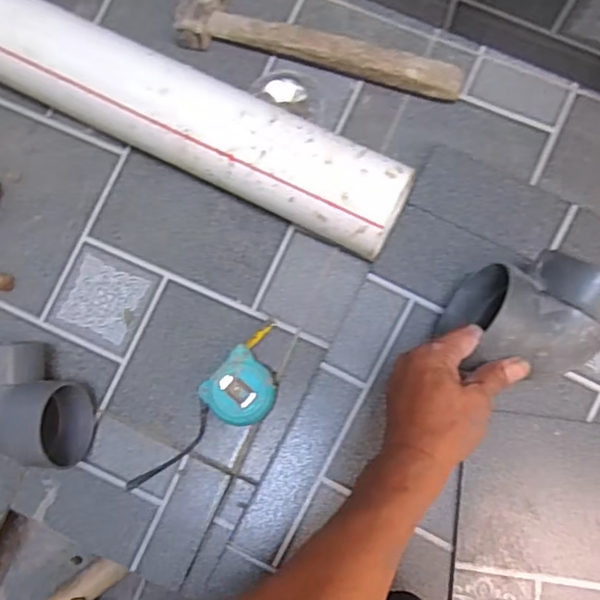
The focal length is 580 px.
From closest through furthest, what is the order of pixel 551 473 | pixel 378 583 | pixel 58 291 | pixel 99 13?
pixel 378 583, pixel 551 473, pixel 58 291, pixel 99 13

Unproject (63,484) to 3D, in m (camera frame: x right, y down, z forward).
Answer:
(-0.237, 0.186, 0.556)

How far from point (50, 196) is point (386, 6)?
413mm

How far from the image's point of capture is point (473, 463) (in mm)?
540

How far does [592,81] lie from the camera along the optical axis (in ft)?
2.102

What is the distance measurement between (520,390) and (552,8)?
0.345 m

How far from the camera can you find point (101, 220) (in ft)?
2.063

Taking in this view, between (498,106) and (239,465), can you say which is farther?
(498,106)

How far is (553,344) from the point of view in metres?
0.476

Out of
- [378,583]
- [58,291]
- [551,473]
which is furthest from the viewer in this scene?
[58,291]

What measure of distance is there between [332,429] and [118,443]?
0.215 m

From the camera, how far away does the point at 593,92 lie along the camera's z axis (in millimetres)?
640

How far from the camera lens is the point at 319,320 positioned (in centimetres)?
59.3

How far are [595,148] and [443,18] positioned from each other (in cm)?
20.3

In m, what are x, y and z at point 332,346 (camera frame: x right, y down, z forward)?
(0.031, 0.050, 0.582)

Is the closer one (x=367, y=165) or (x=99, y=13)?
(x=367, y=165)

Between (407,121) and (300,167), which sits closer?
(300,167)

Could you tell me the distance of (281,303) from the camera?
599 mm

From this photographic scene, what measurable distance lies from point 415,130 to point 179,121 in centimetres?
24.4

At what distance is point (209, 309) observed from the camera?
0.598m

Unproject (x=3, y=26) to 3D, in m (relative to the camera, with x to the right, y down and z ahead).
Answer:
(-0.281, -0.252, 0.576)

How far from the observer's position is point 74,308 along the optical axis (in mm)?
600

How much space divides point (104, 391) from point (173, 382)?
7.1 cm
